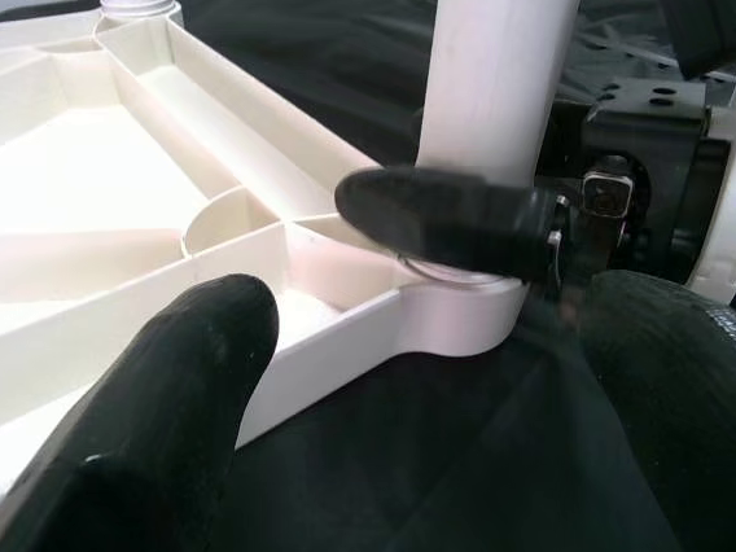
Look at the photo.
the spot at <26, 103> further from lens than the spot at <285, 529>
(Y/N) Y
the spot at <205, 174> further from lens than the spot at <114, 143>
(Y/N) N
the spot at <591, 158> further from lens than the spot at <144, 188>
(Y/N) N
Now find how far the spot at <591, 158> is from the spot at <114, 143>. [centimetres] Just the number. 25
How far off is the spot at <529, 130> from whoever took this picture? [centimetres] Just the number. 15
